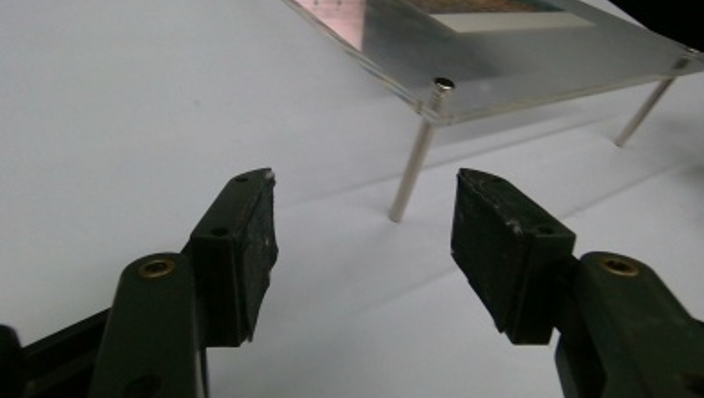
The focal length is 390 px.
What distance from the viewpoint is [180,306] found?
0.060 m

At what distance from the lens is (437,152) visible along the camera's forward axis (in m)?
0.227

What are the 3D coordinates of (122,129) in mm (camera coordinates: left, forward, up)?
(104, 173, 31)

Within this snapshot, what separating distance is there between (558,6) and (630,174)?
0.128 m

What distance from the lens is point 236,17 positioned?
0.827 feet

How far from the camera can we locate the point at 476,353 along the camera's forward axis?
0.157 m

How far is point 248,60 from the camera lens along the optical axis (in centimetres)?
22.9

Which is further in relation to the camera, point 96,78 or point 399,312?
point 96,78

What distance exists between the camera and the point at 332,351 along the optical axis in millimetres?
141

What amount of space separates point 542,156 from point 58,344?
0.865ft

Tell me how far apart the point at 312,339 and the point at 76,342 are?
0.290ft

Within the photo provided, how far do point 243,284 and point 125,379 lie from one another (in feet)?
0.095

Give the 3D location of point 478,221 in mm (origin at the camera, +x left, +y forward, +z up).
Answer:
(-29, 92, -5)

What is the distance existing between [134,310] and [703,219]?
13.38 inches

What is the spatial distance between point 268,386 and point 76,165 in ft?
0.383

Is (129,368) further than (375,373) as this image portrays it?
No

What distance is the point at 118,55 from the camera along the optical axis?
0.200 m

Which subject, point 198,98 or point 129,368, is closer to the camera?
point 129,368

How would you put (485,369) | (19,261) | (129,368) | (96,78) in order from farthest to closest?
(96,78)
(485,369)
(19,261)
(129,368)

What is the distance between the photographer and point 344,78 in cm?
24.6

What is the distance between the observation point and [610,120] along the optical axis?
0.316 metres

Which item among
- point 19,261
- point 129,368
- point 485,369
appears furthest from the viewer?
point 485,369

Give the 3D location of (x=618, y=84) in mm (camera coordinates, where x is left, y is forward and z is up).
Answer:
(-132, 198, 57)
